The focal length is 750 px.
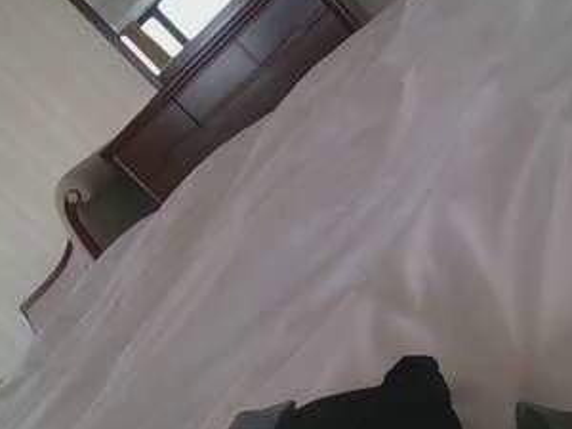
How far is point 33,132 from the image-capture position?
3.70 metres

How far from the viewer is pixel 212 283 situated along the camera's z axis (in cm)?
51.8

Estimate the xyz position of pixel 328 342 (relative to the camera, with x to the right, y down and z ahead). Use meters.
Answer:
(0.018, 0.054, 0.312)

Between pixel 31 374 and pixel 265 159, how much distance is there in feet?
1.59

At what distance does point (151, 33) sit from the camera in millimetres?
3441

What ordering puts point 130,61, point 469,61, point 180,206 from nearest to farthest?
1. point 469,61
2. point 180,206
3. point 130,61

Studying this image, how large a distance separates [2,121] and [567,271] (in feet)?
12.47

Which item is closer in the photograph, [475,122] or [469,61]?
[475,122]

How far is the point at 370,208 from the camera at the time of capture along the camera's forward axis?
427mm

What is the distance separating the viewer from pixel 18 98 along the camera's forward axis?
3.65m

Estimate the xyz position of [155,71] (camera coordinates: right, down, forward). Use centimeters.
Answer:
(-57.1, -63.3, 345.5)

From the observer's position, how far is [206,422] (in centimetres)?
35.1

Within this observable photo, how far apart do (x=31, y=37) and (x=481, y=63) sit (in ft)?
11.21

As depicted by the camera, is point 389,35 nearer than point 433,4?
No

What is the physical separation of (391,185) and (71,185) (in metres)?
2.72

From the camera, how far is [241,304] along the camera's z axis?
0.45m

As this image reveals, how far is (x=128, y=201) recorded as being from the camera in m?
3.30

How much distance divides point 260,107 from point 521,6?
2.59 meters

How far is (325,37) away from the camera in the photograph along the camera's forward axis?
114.20 inches

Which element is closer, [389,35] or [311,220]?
[311,220]

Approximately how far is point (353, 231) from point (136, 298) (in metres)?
0.39

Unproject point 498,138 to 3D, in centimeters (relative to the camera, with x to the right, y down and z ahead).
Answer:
(9.1, -3.3, 31.6)

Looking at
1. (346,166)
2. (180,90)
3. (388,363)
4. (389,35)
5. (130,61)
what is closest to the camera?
(388,363)
